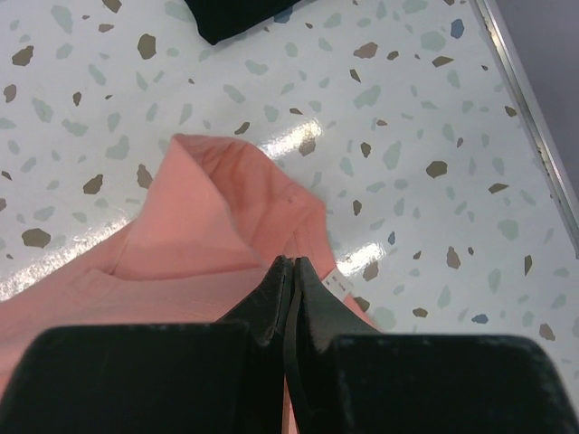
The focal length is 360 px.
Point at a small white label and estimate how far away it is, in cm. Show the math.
Location: (336, 284)
Edges: (328, 274), (348, 294)
Apparent size = √((348 − 328)² + (294 − 274)²) = 28 px
True size ≈ 2.5 cm
Depth = focal length × true size ÷ apparent size = 360 × 2.5 ÷ 28 = 32.1 cm
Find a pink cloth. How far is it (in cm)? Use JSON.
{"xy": [222, 212], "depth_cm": 25.4}
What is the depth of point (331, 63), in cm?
28.9
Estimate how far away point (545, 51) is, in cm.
30.2
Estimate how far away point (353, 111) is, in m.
0.294
